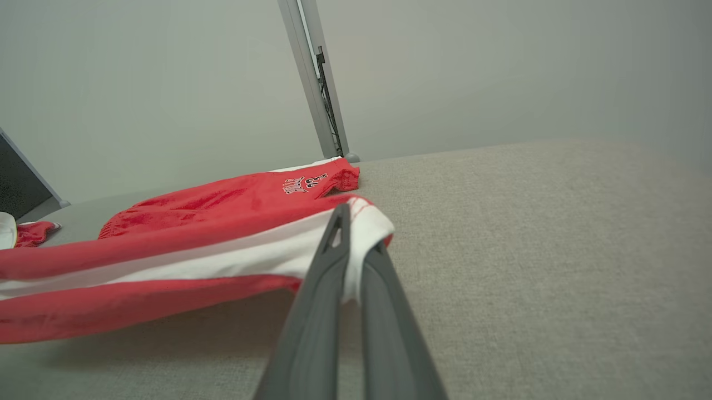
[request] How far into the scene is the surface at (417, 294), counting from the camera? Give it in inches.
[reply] 7.5 inches
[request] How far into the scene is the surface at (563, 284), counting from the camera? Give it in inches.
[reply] 7.0 inches
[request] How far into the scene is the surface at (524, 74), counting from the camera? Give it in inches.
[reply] 21.7 inches
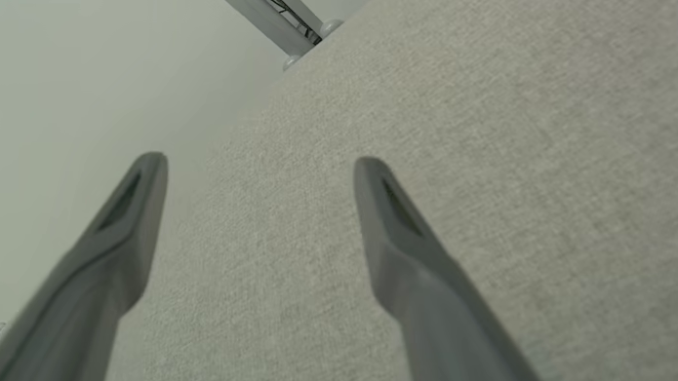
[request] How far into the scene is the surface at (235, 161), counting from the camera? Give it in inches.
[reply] 13.9 inches
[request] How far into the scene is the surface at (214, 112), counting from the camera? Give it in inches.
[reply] 29.0 inches
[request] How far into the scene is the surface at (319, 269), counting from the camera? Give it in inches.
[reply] 9.0 inches
